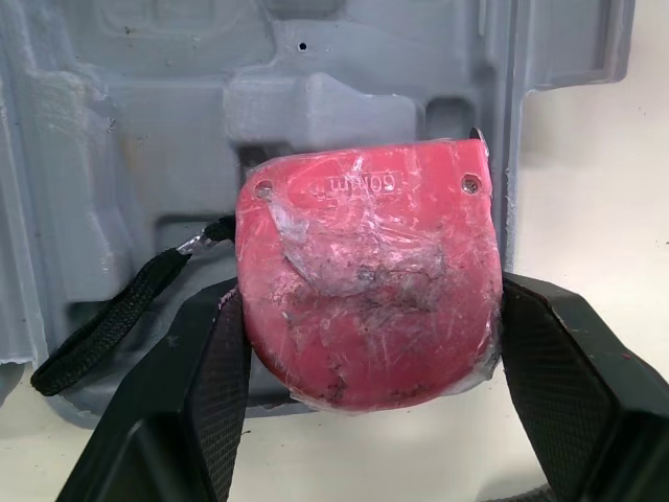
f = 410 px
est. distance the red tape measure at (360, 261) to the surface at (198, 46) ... 6.6 centimetres
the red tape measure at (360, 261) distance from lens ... 8.5 centimetres
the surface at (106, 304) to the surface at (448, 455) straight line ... 11.0 centimetres
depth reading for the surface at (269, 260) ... 8.7 centimetres
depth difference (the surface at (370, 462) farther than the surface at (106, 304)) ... 2.7 centimetres
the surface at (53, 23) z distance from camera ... 9.2 centimetres
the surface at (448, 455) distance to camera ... 13.1 centimetres
